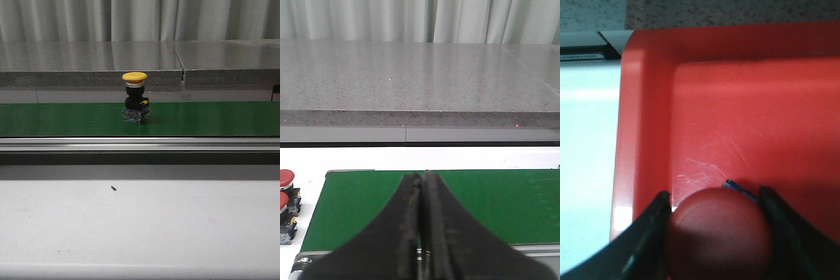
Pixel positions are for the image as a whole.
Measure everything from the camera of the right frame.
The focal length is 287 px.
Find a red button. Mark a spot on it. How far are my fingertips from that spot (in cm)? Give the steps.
Where the fingertips would meet: at (720, 212), depth ≈ 11.7 cm
Red button: at (720, 234), depth ≈ 9.0 cm
Forward = object depth − fingertip depth = 9.0 − 11.7 = -2.7 cm
Right of the fingertips ≈ -0.1 cm
Down from the fingertips ≈ 0.0 cm
Distance = √(forward² + right² + down²) = √((-2.7)² + (-0.1)² + 0.0²) = 2.7 cm
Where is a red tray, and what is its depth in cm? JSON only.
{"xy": [807, 111], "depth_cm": 18.4}
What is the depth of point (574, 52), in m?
0.203
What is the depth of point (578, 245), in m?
0.179
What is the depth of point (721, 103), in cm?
19.1
